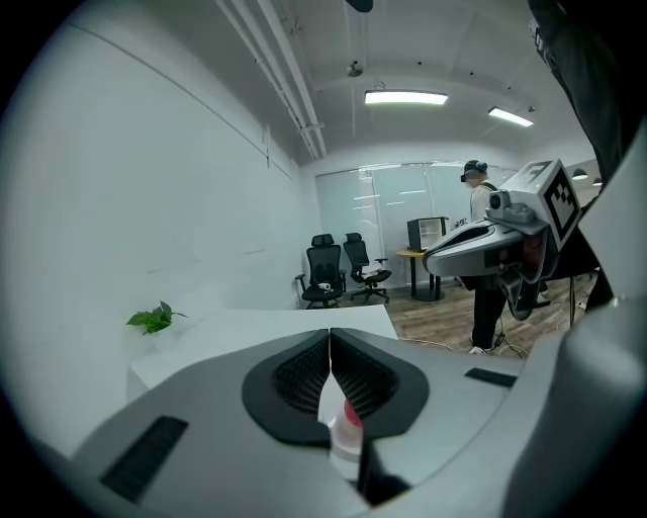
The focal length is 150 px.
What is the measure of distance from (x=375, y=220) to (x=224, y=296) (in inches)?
104.62

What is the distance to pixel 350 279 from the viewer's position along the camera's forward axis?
2.855m

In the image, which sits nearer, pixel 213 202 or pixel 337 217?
pixel 213 202

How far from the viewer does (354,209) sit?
279.6cm

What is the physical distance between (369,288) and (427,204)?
1973mm

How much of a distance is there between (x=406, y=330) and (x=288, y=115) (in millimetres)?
3950

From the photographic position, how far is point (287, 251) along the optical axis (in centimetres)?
194.3

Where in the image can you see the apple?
(350,413)

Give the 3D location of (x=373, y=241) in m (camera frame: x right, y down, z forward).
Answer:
(0.933, -0.275, 2.822)

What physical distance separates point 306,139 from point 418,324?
9.867 feet

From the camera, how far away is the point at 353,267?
2.500m

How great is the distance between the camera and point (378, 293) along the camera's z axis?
2.454m

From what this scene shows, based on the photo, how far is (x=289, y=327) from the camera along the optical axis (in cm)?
60.2

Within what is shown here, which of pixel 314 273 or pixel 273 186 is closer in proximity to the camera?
pixel 273 186

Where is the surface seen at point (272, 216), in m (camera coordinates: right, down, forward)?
(-0.577, -0.441, 1.613)

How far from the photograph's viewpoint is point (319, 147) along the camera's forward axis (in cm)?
240.9

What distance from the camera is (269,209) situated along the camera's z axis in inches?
61.55

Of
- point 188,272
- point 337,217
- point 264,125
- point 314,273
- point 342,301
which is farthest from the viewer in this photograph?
point 337,217
